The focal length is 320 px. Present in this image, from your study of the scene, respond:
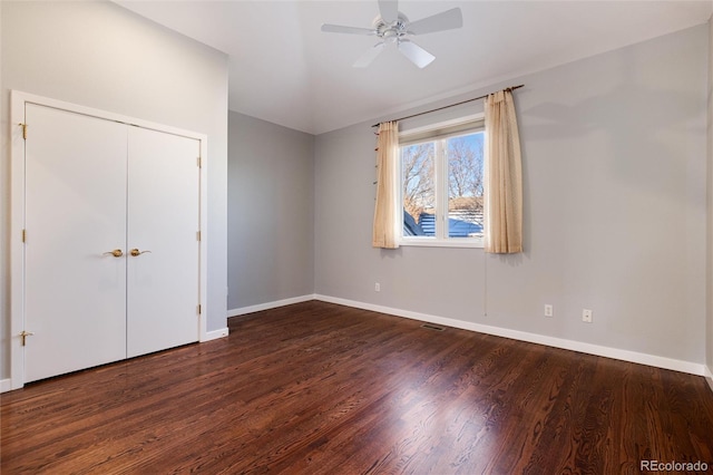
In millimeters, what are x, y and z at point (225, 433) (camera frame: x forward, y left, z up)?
(1791, 741, -1107)

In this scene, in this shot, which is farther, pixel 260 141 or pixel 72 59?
pixel 260 141

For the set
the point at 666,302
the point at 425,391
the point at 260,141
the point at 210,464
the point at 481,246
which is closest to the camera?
the point at 210,464

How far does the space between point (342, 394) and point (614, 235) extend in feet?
9.22

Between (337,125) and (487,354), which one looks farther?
(337,125)

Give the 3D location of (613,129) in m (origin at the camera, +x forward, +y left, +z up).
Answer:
(2.93, -2.38, 0.99)

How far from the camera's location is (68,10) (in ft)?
8.05

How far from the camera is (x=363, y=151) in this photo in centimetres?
489

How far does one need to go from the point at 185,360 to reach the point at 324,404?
152cm

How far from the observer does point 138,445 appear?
1.68 metres

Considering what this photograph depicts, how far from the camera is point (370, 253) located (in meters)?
4.83

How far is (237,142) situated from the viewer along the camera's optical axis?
178 inches

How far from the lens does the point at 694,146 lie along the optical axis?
8.54 ft

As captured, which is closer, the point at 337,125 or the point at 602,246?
the point at 602,246

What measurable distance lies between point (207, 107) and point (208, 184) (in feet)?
2.63

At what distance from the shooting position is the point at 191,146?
3197 millimetres

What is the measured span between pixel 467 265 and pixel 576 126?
1.81 m

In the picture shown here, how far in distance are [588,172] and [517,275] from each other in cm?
123

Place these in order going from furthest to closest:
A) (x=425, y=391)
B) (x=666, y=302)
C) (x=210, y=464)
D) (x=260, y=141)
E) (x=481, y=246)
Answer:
(x=260, y=141), (x=481, y=246), (x=666, y=302), (x=425, y=391), (x=210, y=464)

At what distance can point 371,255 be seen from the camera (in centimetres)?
481

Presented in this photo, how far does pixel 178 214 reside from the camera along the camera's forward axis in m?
3.14

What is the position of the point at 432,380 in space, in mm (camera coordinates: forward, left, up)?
(2471, -596, -1118)

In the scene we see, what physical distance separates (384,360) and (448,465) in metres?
1.33
